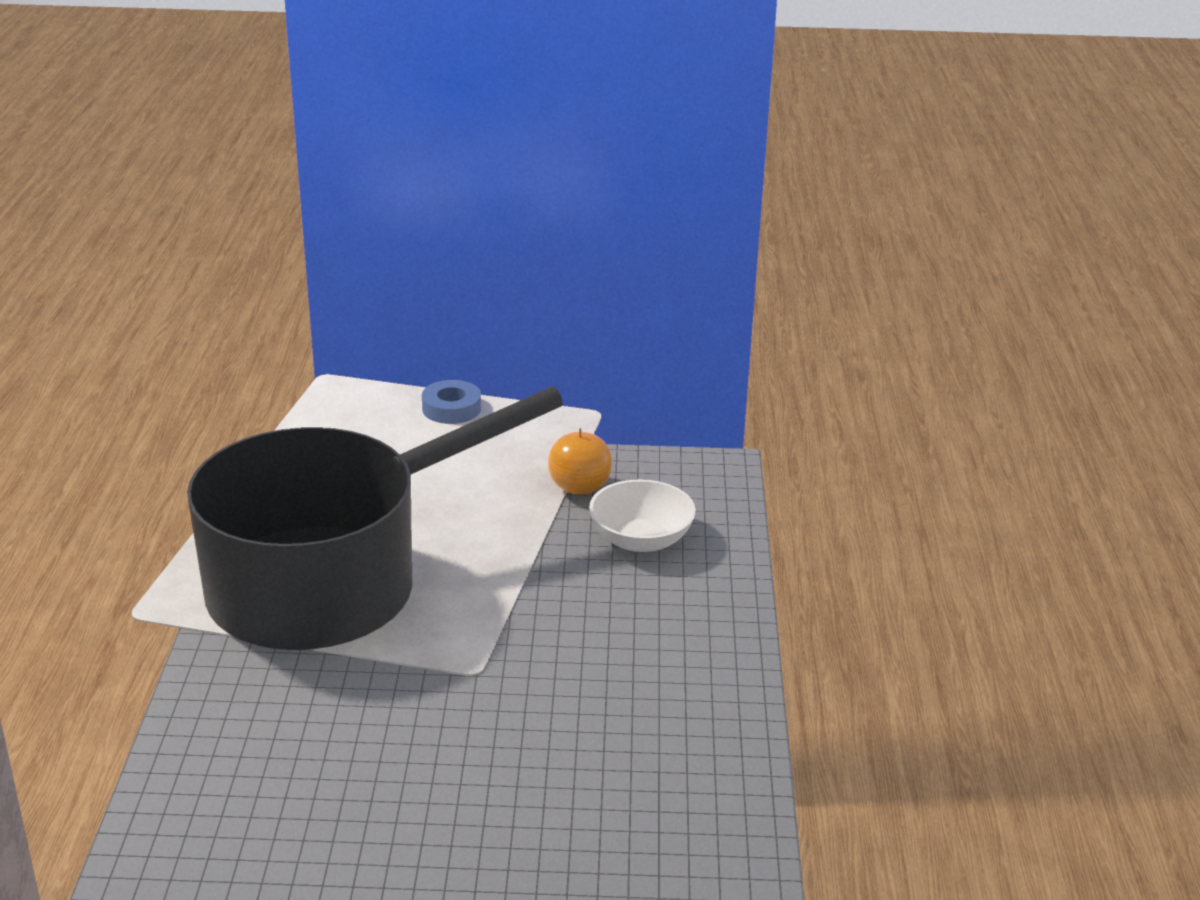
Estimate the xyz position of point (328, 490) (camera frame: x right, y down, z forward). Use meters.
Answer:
(-0.265, 0.040, 1.620)

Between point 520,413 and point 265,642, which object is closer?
point 265,642

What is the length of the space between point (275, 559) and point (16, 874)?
0.94 meters

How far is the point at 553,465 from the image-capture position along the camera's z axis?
168.3cm

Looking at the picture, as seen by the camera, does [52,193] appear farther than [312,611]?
Yes

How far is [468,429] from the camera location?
5.143 feet

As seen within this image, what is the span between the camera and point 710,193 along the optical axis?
202.1cm

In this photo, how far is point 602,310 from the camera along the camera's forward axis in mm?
2109

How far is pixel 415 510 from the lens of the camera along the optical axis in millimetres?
1677

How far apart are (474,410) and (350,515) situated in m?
0.25

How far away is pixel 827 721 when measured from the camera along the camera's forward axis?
8.928 ft

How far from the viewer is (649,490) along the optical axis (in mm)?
1672

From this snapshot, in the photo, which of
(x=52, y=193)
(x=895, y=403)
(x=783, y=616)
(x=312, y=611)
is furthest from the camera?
(x=52, y=193)

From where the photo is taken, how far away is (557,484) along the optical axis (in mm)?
1693

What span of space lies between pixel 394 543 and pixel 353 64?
2.358 feet

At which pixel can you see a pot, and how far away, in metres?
(314,506), 1.629 metres

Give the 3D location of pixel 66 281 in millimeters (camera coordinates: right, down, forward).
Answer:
(-1305, -412, 4061)

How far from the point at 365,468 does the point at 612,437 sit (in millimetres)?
659
